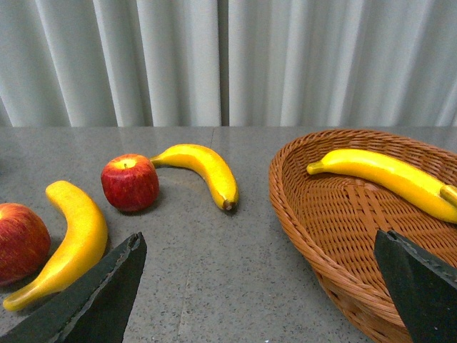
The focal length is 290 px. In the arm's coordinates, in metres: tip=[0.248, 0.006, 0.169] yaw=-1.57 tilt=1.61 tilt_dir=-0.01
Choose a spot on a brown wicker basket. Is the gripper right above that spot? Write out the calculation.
Brown wicker basket: at (330, 214)
Spot straight below the gripper: below the image
Offset right in the image ≈ 0.111 m
Offset up in the image ≈ 0.201 m
Image right, in the arm's axes = (cos(yaw), sin(yaw)) = (cos(-1.57), sin(-1.57)) = (0.001, -1.000)
Image up, in the arm's axes = (-sin(yaw), cos(yaw)) = (1.000, 0.001)
Move = offset right × image right + offset up × image up = 0.111 × (0.001, -1.000) + 0.201 × (1.000, 0.001) = (0.201, -0.111) m
Goal = tip + move = (0.248, 0.006) + (0.201, -0.111) = (0.449, -0.105) m
Length of the move = √(0.201² + (-0.111)²) = 0.230 m
Lined up (within 0.02 m)? 0.230 ≥ 0.02, so no
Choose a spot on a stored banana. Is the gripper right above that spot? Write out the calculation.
Stored banana: at (408, 181)
Spot straight below the gripper: below the image
Offset right in the image ≈ 0.214 m
Offset up in the image ≈ 0.229 m
Image right, in the arm's axes = (cos(yaw), sin(yaw)) = (cos(-1.57), sin(-1.57)) = (0.001, -1.000)
Image up, in the arm's axes = (-sin(yaw), cos(yaw)) = (1.000, 0.001)
Move = offset right × image right + offset up × image up = 0.214 × (0.001, -1.000) + 0.229 × (1.000, 0.001) = (0.229, -0.214) m
Goal = tip + move = (0.248, 0.006) + (0.229, -0.214) = (0.477, -0.208) m
Length of the move = √(0.229² + (-0.214)²) = 0.313 m
Lined up (within 0.02 m)? 0.313 ≥ 0.02, so no
